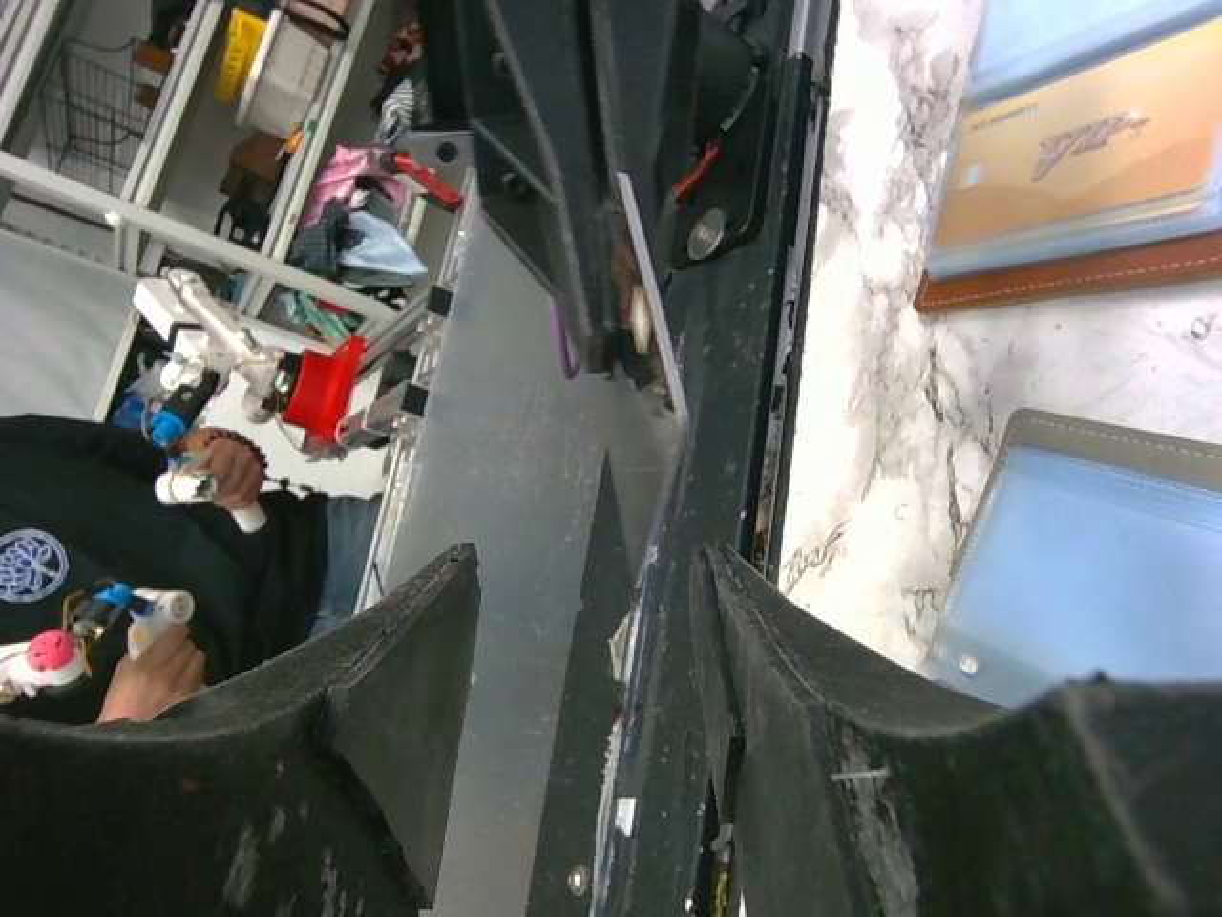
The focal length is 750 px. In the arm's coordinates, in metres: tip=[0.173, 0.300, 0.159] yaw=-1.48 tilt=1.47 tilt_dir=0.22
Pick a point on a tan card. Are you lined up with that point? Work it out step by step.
Tan card: at (1117, 134)
Where the gripper would land if lowered straight down: (969, 669)
Offset right in the image ≈ 0.092 m
Offset up in the image ≈ 0.141 m
Image right, in the arm's axes = (cos(yaw), sin(yaw)) = (cos(-1.48), sin(-1.48)) = (0.091, -0.996)
Image up, in the arm's axes = (-sin(yaw), cos(yaw)) = (0.996, 0.091)
Move = offset right × image right + offset up × image up = 0.092 × (0.091, -0.996) + 0.141 × (0.996, 0.091) = (0.149, -0.079) m
Target = tip + move = (0.173, 0.300) + (0.149, -0.079) = (0.322, 0.221) m
Distance to move = √(0.149² + (-0.079)²) = 0.169 m
Lined up (within 0.02 m)? 0.169 ≥ 0.02, so no
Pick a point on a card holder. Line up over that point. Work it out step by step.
Card holder: at (1089, 568)
Where the gripper would land if lowered straight down: (969, 669)
Offset right in the image ≈ 0.042 m
Offset up in the image ≈ 0.017 m
Image right, in the arm's axes = (cos(yaw), sin(yaw)) = (cos(-1.48), sin(-1.48)) = (0.091, -0.996)
Image up, in the arm's axes = (-sin(yaw), cos(yaw)) = (0.996, 0.091)
Move = offset right × image right + offset up × image up = 0.042 × (0.091, -0.996) + 0.017 × (0.996, 0.091) = (0.021, -0.040) m
Target = tip + move = (0.173, 0.300) + (0.021, -0.040) = (0.194, 0.260) m
Distance to move = √(0.021² + (-0.040)²) = 0.045 m
Lined up before the move (within 0.02 m)? 0.045 ≥ 0.02, so no
